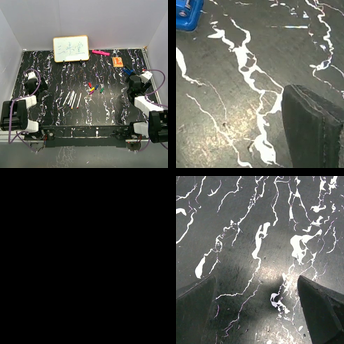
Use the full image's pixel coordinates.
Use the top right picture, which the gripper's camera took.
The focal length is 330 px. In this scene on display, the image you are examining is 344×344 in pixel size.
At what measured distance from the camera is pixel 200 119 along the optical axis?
23.9cm

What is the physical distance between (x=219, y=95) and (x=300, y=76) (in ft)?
0.205

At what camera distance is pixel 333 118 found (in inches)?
4.13

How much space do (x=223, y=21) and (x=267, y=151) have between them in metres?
0.105

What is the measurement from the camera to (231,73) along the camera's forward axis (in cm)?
24.9

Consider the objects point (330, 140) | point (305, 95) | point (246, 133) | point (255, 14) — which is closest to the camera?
point (330, 140)

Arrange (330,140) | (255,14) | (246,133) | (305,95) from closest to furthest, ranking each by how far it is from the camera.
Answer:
(330,140)
(305,95)
(246,133)
(255,14)

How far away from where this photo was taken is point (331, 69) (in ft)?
0.829

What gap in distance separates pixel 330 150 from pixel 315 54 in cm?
15.9

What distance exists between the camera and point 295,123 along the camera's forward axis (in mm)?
136

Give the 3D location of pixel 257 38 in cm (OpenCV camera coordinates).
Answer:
(-0.2, -3.6, 25.7)

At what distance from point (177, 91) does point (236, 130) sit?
0.176ft

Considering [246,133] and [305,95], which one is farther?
[246,133]

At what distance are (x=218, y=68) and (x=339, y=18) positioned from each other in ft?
0.337

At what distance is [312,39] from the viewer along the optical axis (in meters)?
0.258

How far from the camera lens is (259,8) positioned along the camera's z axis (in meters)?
0.263

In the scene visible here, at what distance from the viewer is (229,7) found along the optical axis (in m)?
0.262

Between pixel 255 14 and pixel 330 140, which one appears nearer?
pixel 330 140

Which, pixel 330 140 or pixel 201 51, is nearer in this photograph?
pixel 330 140

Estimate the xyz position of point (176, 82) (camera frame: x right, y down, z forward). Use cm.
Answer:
(-6.4, -0.1, 24.5)

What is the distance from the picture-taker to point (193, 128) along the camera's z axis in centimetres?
23.7

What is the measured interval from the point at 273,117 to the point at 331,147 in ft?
0.460

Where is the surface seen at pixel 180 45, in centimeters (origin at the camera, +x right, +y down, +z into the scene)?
(-6.3, -3.0, 25.2)
